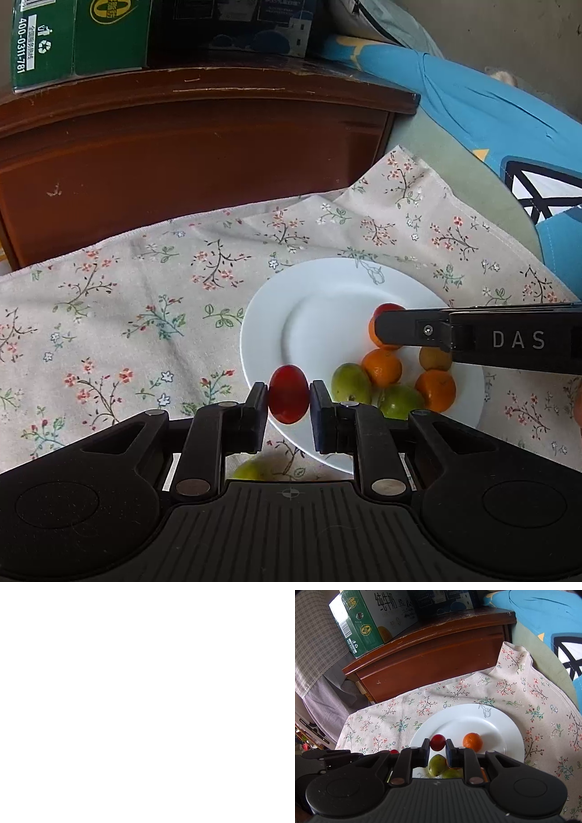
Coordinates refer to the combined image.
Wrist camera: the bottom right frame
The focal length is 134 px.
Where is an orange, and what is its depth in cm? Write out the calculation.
Position in the image: (472, 742)
Endpoints: (463, 736), (482, 745)
Apparent size = √((482 − 463)² + (745 − 736)²) = 21 px
Real size ≈ 3.3 cm
Depth = focal length × real size / apparent size = 134 × 3.3 / 21 = 21.1 cm
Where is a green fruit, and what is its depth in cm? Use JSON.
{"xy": [437, 764], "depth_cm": 19.2}
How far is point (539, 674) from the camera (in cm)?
16.3
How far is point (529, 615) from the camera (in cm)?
14.6
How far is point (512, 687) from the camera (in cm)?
27.6
